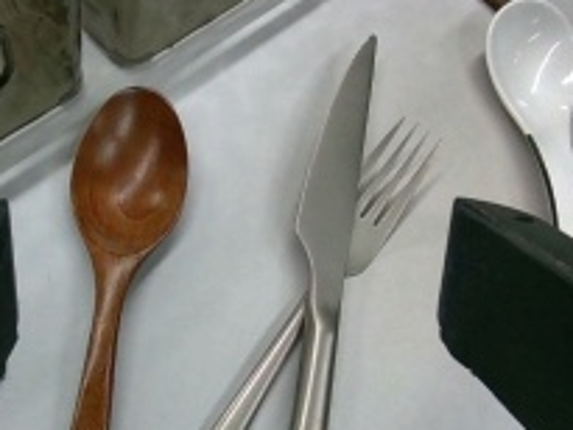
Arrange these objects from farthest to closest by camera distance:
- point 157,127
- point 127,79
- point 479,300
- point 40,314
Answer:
1. point 127,79
2. point 157,127
3. point 40,314
4. point 479,300

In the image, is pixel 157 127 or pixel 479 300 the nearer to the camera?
pixel 479 300

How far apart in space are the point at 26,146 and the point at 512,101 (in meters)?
0.21

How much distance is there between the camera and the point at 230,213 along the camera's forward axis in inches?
8.98

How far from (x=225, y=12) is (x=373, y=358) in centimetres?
15.8

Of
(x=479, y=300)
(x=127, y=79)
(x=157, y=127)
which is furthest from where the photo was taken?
(x=127, y=79)

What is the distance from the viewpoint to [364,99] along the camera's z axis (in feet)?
0.81

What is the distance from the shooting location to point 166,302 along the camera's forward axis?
20.6 centimetres

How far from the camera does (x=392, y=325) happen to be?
0.740 ft

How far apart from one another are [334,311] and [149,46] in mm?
127

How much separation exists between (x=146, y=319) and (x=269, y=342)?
0.04 metres

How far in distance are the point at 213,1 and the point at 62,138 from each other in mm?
87

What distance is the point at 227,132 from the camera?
0.24 m

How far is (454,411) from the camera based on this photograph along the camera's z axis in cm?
21.8

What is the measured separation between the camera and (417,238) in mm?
244

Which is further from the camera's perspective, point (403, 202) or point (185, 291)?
point (403, 202)

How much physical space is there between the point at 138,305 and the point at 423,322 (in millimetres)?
102

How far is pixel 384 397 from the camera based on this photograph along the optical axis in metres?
0.21

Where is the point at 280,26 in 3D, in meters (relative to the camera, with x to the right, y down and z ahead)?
(-0.003, -0.085, 0.275)

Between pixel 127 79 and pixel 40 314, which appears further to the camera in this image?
pixel 127 79

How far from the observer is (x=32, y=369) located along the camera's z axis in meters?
0.18

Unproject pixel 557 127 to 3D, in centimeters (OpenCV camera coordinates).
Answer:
(11.5, -3.8, 28.4)

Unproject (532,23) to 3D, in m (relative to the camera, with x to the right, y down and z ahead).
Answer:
(0.110, -0.088, 0.296)
